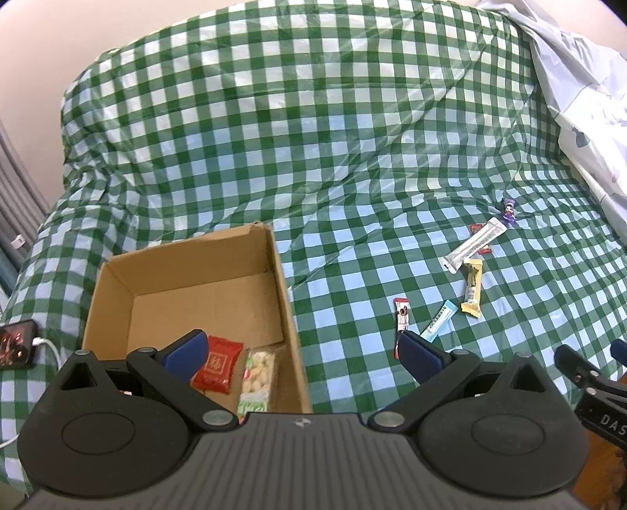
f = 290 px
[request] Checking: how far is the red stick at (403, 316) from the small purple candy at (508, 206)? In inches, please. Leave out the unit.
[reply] 14.4
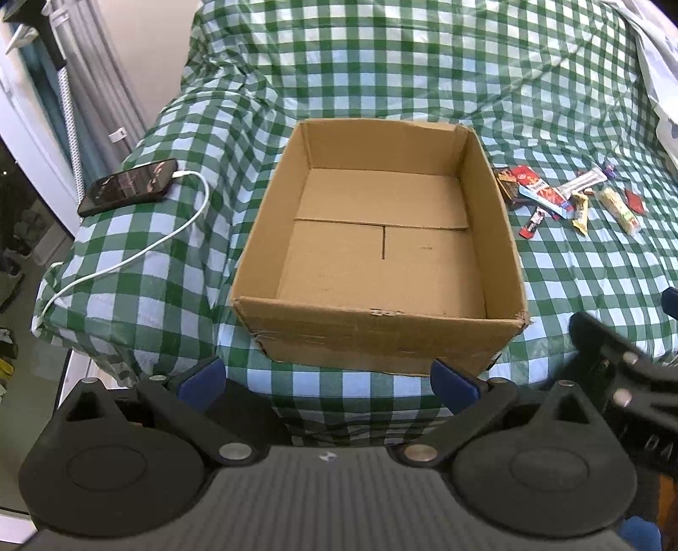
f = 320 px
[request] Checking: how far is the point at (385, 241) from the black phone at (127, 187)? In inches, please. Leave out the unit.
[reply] 14.4
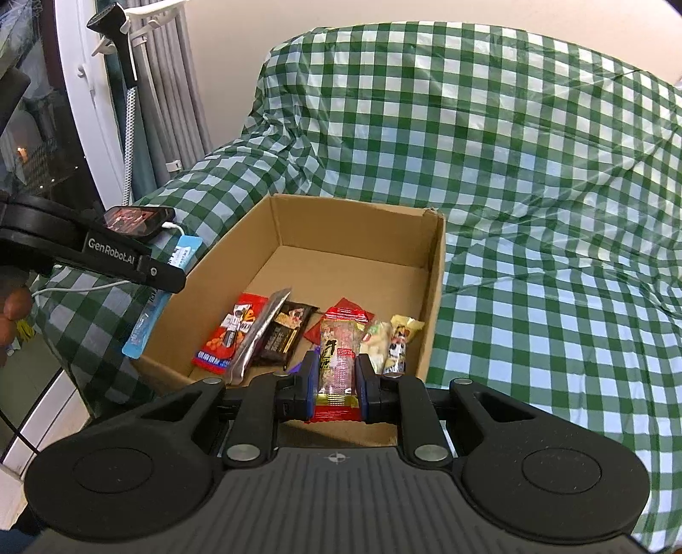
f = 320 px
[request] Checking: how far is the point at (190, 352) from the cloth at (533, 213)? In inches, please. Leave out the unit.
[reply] 25.1
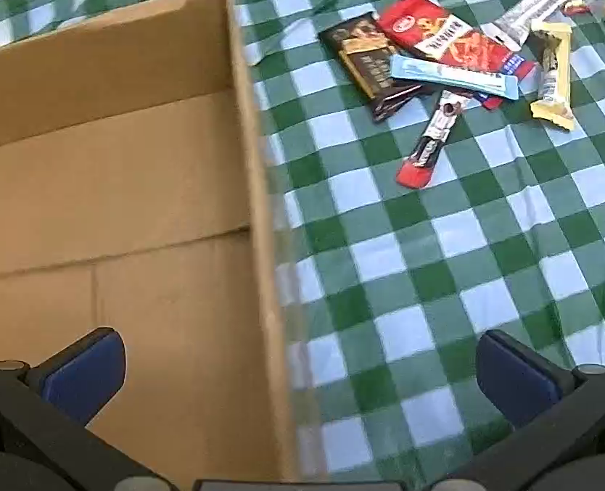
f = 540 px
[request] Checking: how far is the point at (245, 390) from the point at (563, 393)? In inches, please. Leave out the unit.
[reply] 9.8
